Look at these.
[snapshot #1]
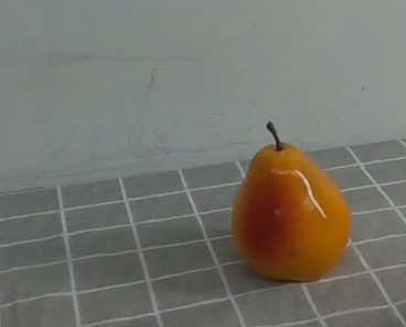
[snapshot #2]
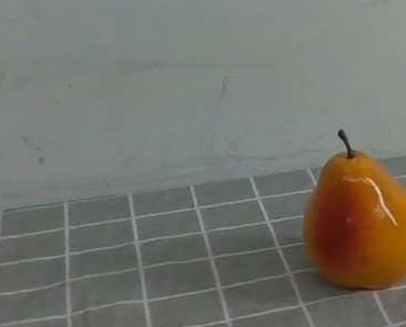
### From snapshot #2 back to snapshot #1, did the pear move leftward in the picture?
yes

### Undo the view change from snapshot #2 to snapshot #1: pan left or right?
left

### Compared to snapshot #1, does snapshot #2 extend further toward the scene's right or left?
left

